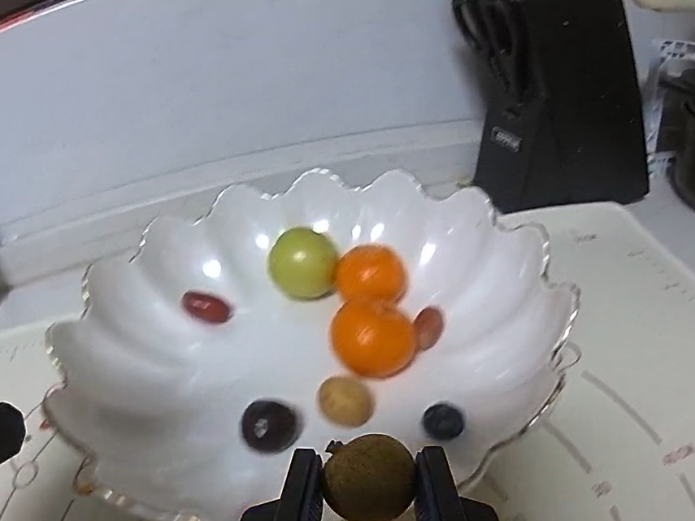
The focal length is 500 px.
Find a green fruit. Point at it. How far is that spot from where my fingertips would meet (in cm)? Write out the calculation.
Where the fingertips would meet: at (370, 468), depth ≈ 12.9 cm
Green fruit: at (302, 258), depth ≈ 32.3 cm
Ahead = object depth - fingertip depth = 32.3 - 12.9 = 19.4 cm
Right of the fingertips ≈ -4.2 cm
Down from the fingertips ≈ -8.4 cm
Straight-line distance = sqrt(ahead^2 + right^2 + down^2) = sqrt(19.4^2 + (-4.2)^2 + (-8.4)^2) = 21.6 cm
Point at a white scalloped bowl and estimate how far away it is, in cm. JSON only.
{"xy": [154, 397], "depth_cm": 27.7}
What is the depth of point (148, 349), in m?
0.300
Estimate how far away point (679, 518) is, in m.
0.206
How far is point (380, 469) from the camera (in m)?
0.113
